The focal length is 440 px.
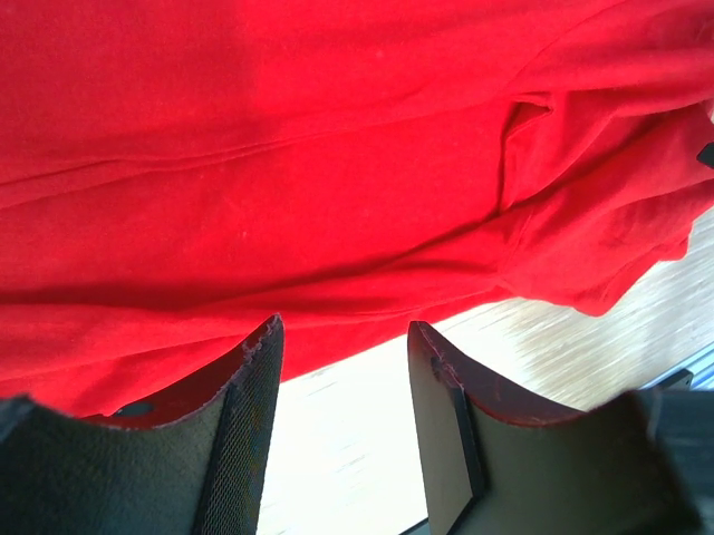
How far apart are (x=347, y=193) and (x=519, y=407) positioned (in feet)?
0.566

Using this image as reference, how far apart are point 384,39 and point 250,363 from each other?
0.167 meters

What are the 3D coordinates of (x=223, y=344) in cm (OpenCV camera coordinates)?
(-7.1, 4.0, 23.2)

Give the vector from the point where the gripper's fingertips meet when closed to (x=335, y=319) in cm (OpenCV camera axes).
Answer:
(-1.0, 1.0, 9.9)

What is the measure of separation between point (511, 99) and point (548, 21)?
0.041 meters

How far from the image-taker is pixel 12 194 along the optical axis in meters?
0.165

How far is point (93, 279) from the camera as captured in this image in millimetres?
190

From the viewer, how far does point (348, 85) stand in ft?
0.672

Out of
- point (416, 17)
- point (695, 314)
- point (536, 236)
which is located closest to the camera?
point (416, 17)

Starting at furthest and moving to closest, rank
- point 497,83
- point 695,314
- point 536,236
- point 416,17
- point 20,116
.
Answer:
point 695,314, point 536,236, point 497,83, point 416,17, point 20,116

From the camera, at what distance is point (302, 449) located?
0.972ft

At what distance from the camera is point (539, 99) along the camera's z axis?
0.799 feet

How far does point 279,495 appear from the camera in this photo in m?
0.304

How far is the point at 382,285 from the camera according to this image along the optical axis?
252 mm

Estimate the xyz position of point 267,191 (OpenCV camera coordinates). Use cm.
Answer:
(-4.3, -3.8, 21.0)

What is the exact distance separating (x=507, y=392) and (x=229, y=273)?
166 millimetres

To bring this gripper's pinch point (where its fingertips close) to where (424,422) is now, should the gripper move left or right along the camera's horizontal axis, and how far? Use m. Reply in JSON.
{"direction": "right", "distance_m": 0.021}

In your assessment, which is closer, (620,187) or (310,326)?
(310,326)

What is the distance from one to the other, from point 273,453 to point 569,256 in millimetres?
241

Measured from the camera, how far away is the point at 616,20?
0.249m

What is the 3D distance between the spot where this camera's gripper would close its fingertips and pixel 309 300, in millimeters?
95

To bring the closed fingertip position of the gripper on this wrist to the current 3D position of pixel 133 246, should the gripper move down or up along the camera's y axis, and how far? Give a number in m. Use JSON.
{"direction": "up", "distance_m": 0.028}

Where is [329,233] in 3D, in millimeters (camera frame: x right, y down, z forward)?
(-15, -19, 234)

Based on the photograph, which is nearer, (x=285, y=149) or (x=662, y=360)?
(x=285, y=149)

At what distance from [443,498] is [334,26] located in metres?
0.186

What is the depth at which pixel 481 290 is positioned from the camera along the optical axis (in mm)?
271
